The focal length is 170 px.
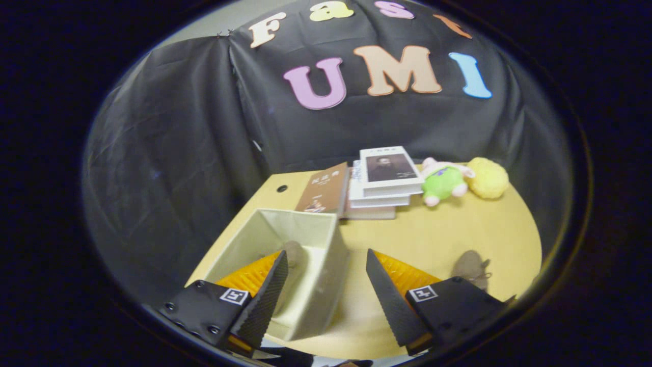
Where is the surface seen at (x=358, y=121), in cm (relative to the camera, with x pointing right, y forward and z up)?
(14.0, 74.7, 38.3)

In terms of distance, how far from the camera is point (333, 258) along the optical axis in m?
0.267

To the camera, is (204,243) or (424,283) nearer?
(424,283)

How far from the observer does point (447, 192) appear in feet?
1.305

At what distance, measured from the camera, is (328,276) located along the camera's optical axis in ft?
0.795

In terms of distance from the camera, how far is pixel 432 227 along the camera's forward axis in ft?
1.257

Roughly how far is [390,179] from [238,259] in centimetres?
43.3

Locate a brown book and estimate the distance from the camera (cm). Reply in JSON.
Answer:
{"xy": [324, 189], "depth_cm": 55.3}

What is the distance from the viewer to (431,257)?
31.4 centimetres

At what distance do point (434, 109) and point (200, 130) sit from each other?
1123mm

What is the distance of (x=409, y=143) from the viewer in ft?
2.423

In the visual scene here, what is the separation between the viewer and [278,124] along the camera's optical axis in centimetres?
83.8

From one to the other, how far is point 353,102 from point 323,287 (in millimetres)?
811

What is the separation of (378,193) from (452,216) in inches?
9.60

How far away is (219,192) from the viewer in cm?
72.4

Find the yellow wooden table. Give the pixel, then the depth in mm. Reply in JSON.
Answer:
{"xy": [443, 234], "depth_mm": 352}

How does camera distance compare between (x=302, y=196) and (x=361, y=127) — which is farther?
(x=361, y=127)

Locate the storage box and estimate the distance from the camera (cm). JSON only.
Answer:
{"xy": [318, 278], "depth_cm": 20.3}

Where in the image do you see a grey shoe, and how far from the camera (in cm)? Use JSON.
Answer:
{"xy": [294, 253], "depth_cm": 37.1}

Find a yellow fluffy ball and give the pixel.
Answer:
[489, 177]

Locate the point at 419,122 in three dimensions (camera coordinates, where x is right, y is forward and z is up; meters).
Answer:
(0.422, 0.649, 0.368)

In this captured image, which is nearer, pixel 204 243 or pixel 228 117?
pixel 204 243
